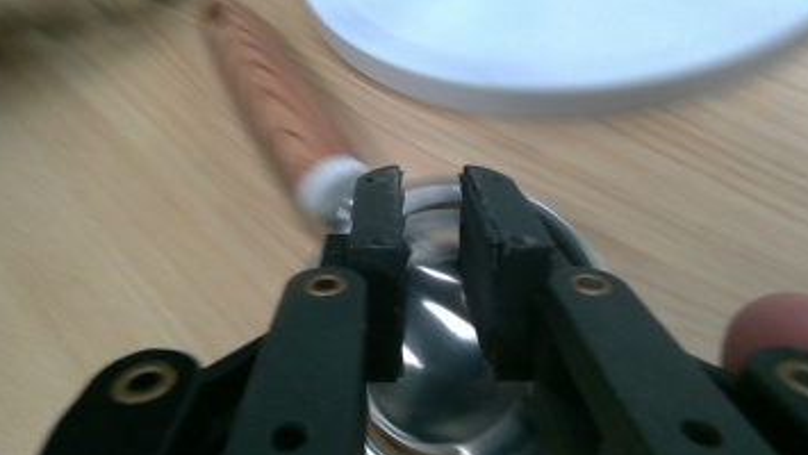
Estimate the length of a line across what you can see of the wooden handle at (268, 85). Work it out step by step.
Real size ≈ 2.3 cm
Edges: (237, 105), (297, 68)
Apparent size = √((297 − 237)² + (105 − 68)²) = 70 px
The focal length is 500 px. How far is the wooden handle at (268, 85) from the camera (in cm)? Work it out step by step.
Depth = focal length × real size / apparent size = 500 × 2.3 / 70 = 16.4 cm
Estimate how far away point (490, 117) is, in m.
0.151
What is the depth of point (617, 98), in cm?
13.6
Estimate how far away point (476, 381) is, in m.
0.089
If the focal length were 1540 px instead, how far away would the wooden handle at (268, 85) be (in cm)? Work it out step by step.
Depth = focal length × real size / apparent size = 1540 × 2.3 / 70 = 50.6 cm
